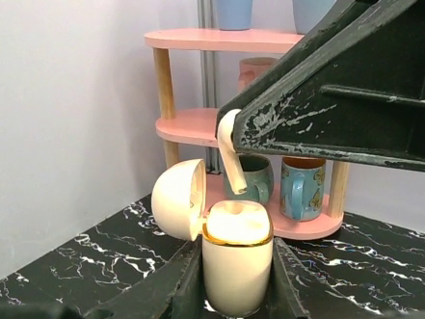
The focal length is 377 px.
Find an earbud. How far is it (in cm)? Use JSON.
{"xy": [231, 162], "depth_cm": 13.9}
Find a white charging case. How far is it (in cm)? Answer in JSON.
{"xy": [237, 267], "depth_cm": 11.0}
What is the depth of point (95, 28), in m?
0.668
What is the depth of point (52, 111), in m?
0.643
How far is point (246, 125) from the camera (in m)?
0.128
